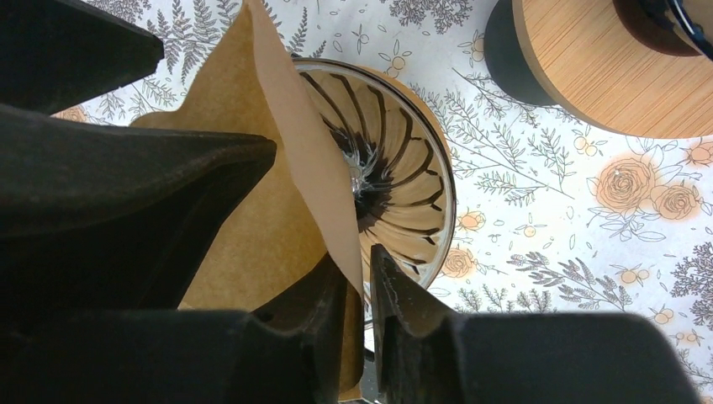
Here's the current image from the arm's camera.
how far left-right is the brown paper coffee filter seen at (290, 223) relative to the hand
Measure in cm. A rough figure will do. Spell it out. Two centimetres to the left.
